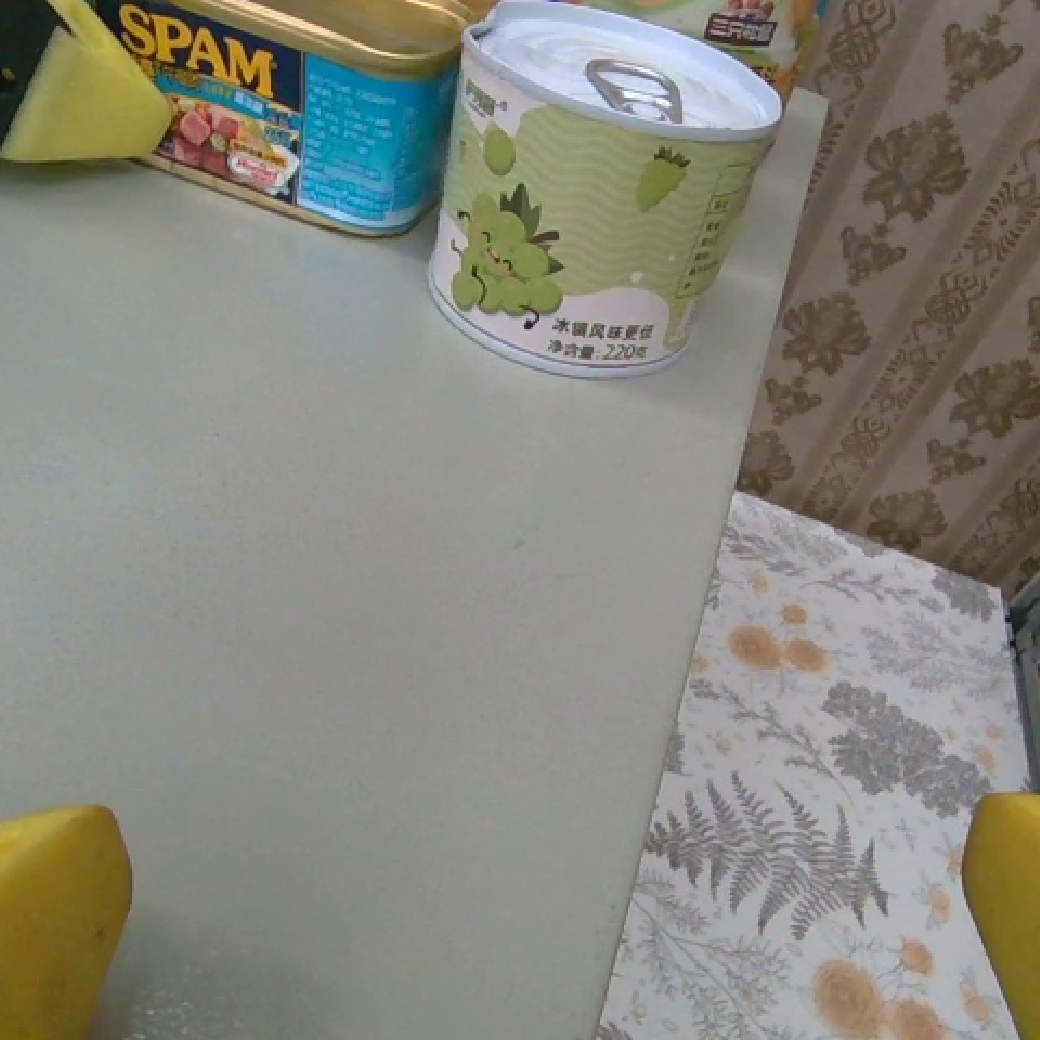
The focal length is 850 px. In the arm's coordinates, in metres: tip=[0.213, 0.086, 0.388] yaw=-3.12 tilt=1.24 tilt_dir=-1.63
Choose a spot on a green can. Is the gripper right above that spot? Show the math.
Green can: at (596, 196)
Going straight down, the gripper lands at: (502, 933)
Offset right in the image ≈ 0.010 m
Offset up in the image ≈ 0.132 m
Image right, in the arm's axes = (cos(yaw), sin(yaw)) = (cos(-3.12), sin(-3.12)) = (-1.000, -0.022)
Image up, in the arm's axes = (-sin(yaw), cos(yaw)) = (0.022, -1.000)
Move = offset right × image right + offset up × image up = 0.010 × (-1.000, -0.022) + 0.132 × (0.022, -1.000) = (-0.007, -0.132) m
Target = tip + move = (0.213, 0.086) + (-0.007, -0.132) = (0.206, -0.046) m
Length of the move = √((-0.007)² + (-0.132)²) = 0.132 m
Lined up (within 0.02 m)? 0.132 ≥ 0.02, so no
